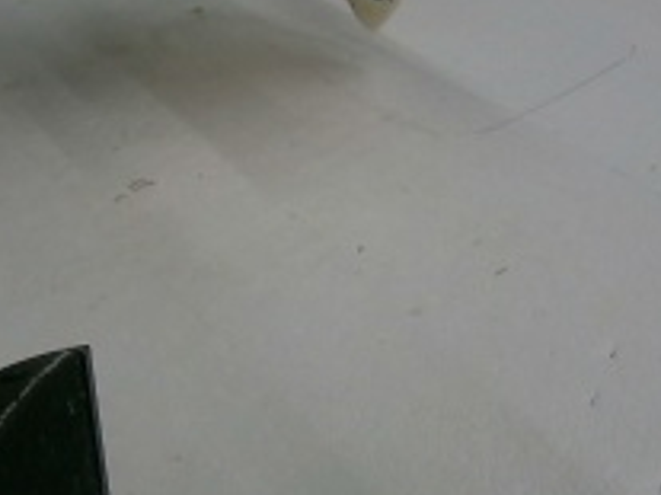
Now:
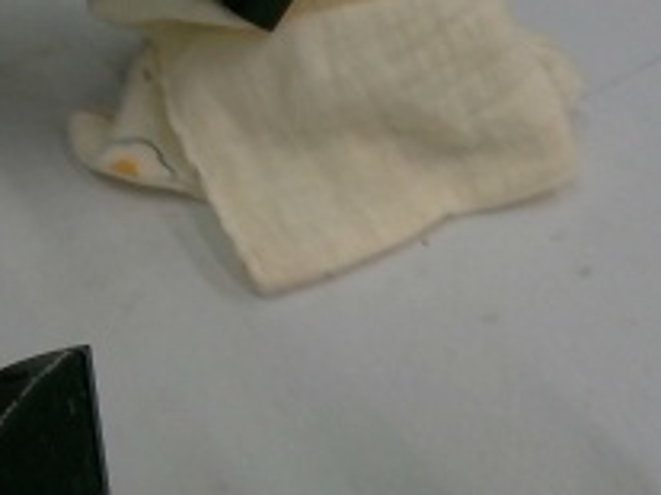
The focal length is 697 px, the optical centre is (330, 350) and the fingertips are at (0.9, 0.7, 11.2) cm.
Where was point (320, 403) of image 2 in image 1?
[265, 386]
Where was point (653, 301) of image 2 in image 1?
[561, 295]
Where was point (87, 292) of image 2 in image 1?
[55, 295]
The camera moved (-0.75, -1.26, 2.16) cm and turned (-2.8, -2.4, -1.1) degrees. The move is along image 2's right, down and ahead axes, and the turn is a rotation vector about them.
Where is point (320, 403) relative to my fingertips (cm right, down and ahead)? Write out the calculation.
In image 1: (265, 386)
Lens distortion: small
Without the rotation = (265, 386) rotated by (2.8, 2.4, 1.1) degrees = (294, 351)
Shift in y = 351 - 403 = -52 px
Pixels from centre = 351 - 350 = 1 px
Depth = (focal length × move down - pixels from centre × move ahead) / shift = (697 × (-1.26) - 1 × 2.16) / (-52) = (-878.22 - 2.16) / (-52) = -880.38 / (-52) = 16.9 cm
Right of the camera = (x - centre x) × depth / focal length = (320 - 330) × 16.9 / 697 = -0.2 cm
Down from the camera = (y - centre y) × depth / focal length = (403 - 350) × 16.9 / 697 = 1.3 cm
Offset = (right, down, depth) - fingertips = (-0.2, 1.3, 16.9) - (0.9, 0.7, 11.2) = (-1.1, 0.6, 5.7) cm
If I closed now, would that point be between the fingertips? no
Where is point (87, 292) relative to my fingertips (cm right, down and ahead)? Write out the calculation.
In image 1: (55, 295)
Lens distortion: small
Without the rotation = (55, 295) rotated by (2.8, 2.4, 1.1) degrees = (88, 257)
Shift in y = 257 - 292 = -35 px
Pixels from centre = 257 - 350 = -93 px
Depth = (focal length × move down - pixels from centre × move ahead) / shift = (697 × (-1.26) - (-93) × 2.16) / (-35) = (-878.22 - (-200.88)) / (-35) = -677.34 / (-35) = 19.4 cm
Right of the camera = (x - centre x) × depth / focal length = (87 - 330) × 19.4 / 697 = -6.8 cm
Down from the camera = (y - centre y) × depth / focal length = (292 - 350) × 19.4 / 697 = -1.6 cm
Offset = (right, down, depth) - fingertips = (-6.8, -1.6, 19.4) - (0.9, 0.7, 11.2) = (-7.7, -2.3, 8.2) cm
If I closed now, would that point be between the fingertips? no
